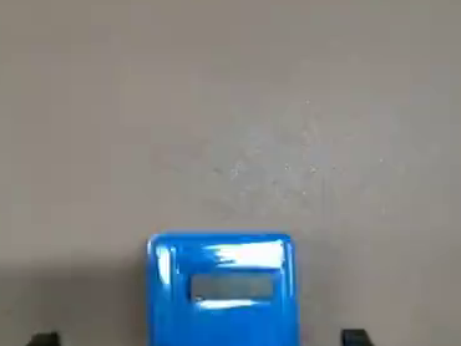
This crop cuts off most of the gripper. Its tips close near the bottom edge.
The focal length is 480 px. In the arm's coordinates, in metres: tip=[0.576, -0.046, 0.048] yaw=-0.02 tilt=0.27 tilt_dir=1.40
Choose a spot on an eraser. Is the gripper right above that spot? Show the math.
Eraser: pixel (224, 337)
Going straight down, the gripper lands at: (205, 331)
Offset right in the picture ≈ 0.006 m
Offset up in the picture ≈ -0.003 m
Picture right, in the arm's axes = (cos(yaw), sin(yaw)) = (cos(-0.02), sin(-0.02)) = (1.000, -0.020)
Picture up, in the arm's axes = (-sin(yaw), cos(yaw)) = (0.020, 1.000)
Move = offset right × picture right + offset up × picture up = 0.006 × (1.000, -0.020) + (-0.003) × (0.020, 1.000) = (0.006, -0.003) m
Goal = tip + move = (0.576, -0.046) + (0.006, -0.003) = (0.582, -0.049) m
Distance to move = √(0.006² + (-0.003)²) = 0.007 m
Lined up (within 0.02 m)? 0.007 < 0.02, so yes
